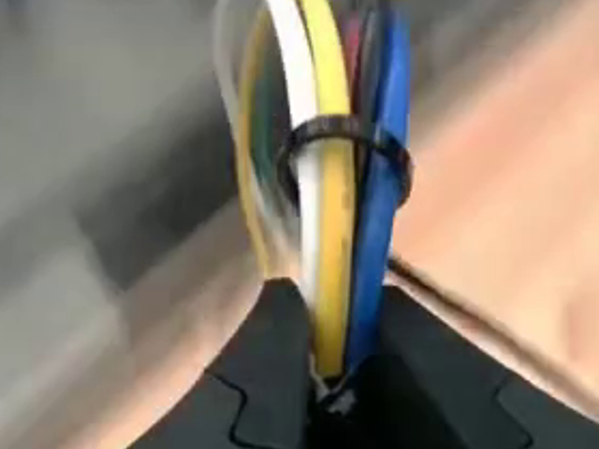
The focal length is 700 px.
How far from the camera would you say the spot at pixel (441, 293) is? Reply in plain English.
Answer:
Roughly 1.9 feet from the viewpoint.
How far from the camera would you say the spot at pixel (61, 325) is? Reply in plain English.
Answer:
Roughly 5.1 feet from the viewpoint.
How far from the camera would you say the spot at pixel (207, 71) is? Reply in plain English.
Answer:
Roughly 6.6 feet from the viewpoint.
